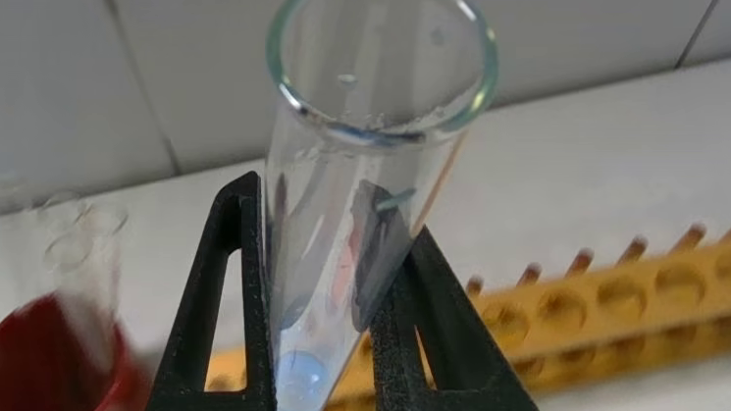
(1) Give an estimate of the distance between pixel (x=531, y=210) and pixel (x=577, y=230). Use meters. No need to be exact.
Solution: approx. 0.03 meters
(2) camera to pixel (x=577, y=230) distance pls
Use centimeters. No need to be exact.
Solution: approx. 46 centimeters
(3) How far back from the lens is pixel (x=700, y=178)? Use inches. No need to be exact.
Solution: approx. 19 inches
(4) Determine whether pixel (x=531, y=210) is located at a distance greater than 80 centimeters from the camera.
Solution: no
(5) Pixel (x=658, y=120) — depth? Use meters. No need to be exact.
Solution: approx. 0.52 meters
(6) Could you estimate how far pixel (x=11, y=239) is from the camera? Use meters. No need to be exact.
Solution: approx. 0.46 meters
